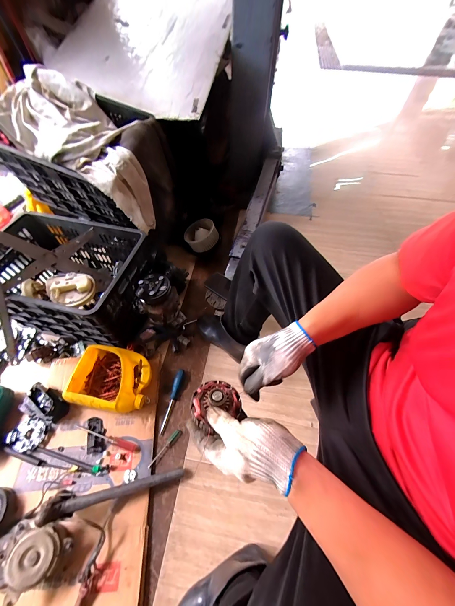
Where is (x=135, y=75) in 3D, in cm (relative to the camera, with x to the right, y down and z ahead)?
(-40.0, -98.9, 102.3)

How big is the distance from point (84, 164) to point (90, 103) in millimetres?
263

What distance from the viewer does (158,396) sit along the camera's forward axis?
783mm

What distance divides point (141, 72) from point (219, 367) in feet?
4.155

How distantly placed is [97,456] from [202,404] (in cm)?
53.9

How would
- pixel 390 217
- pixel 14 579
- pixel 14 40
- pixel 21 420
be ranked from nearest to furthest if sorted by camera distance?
pixel 14 579, pixel 21 420, pixel 14 40, pixel 390 217

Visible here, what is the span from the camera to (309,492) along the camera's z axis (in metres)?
0.254

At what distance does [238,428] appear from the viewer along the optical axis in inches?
11.61

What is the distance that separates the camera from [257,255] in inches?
19.07

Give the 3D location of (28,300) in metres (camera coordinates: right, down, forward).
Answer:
(-0.548, -0.008, 0.649)

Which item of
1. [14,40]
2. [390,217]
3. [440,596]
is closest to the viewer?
[440,596]

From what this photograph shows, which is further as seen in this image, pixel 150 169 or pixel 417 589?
pixel 150 169

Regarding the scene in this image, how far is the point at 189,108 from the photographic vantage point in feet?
2.789

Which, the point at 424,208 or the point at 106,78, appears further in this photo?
the point at 424,208

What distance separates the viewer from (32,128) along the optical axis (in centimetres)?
75.7

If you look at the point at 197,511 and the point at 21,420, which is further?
the point at 21,420

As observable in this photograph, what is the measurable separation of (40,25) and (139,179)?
109.2 centimetres

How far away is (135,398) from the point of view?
2.295 ft

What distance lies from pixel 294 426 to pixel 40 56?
184.2 cm

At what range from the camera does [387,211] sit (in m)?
1.504

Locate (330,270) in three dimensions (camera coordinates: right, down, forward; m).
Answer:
(0.221, -0.071, 0.508)

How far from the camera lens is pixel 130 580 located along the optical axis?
53.7 centimetres

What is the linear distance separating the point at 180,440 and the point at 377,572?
58.8 cm
